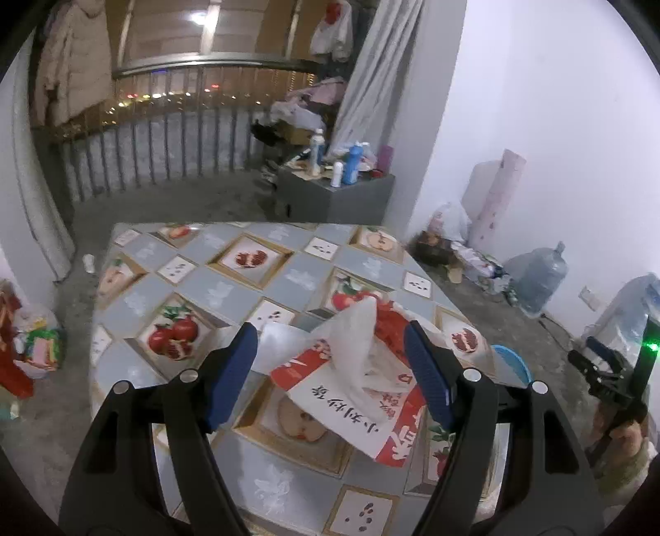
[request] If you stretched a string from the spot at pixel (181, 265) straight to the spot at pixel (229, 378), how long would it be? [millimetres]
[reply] 416 millimetres.
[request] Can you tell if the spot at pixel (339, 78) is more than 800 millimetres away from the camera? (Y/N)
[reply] Y.
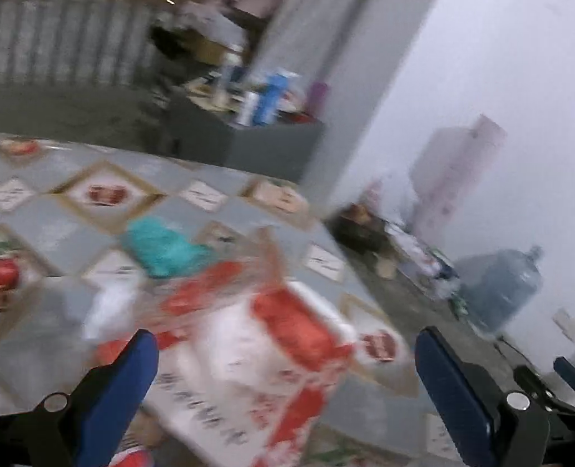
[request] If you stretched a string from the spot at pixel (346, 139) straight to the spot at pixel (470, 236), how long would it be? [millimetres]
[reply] 821 millimetres.
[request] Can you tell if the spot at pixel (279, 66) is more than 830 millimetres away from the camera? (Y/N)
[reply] Y.
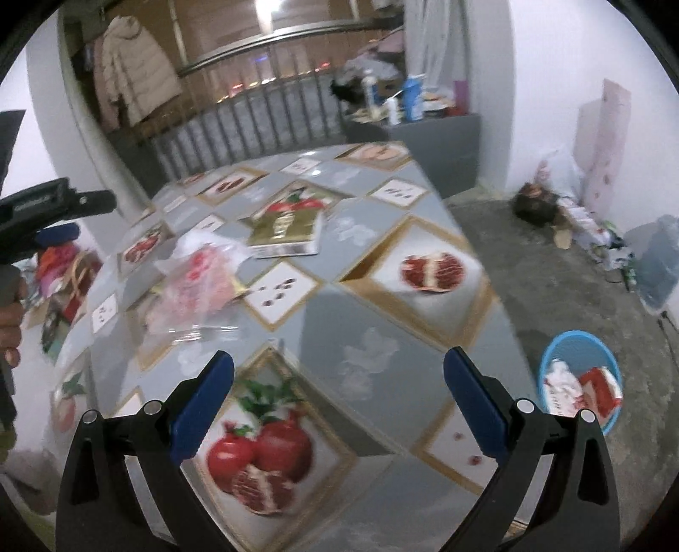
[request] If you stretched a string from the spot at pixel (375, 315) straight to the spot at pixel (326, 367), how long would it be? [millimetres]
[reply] 58 millimetres.
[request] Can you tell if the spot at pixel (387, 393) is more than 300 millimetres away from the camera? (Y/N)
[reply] N.
